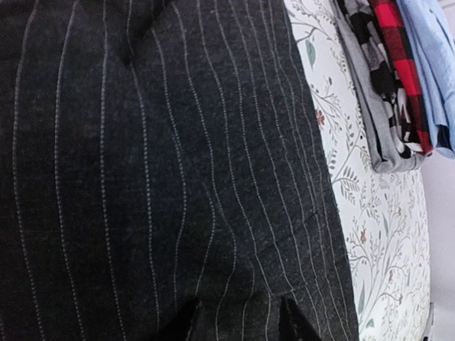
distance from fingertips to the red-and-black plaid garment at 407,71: 25.5 centimeters
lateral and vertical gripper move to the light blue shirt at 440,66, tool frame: Right by 18.8 centimeters, then up by 10.4 centimeters
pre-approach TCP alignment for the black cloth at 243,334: Right by 0.0 centimeters, then down by 1.2 centimeters
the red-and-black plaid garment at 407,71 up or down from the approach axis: Up
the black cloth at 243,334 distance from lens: 9.5 centimeters
